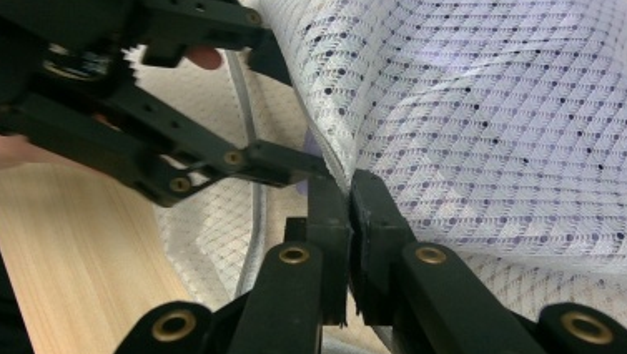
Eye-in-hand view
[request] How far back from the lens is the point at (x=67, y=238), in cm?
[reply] 22.0 cm
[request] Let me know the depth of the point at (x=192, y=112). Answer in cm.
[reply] 23.2 cm
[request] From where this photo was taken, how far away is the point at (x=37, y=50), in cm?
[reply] 11.0 cm
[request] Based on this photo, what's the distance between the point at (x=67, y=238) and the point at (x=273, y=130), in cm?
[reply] 14.3 cm
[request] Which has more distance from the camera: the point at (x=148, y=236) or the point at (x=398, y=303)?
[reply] The point at (x=148, y=236)
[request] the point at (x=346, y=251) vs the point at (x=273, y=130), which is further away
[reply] The point at (x=273, y=130)
